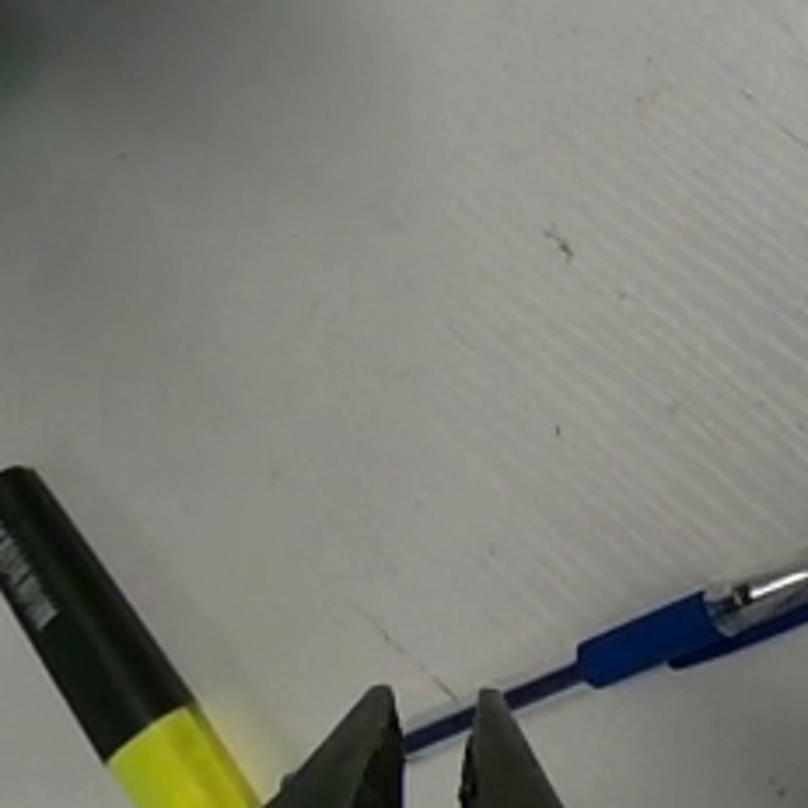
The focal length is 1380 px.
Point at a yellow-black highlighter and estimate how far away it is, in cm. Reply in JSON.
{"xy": [145, 722], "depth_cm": 32.3}
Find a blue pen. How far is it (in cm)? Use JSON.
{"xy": [757, 606], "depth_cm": 26.2}
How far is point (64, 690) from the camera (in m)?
0.332
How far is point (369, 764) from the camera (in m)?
0.124
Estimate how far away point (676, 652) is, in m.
0.271
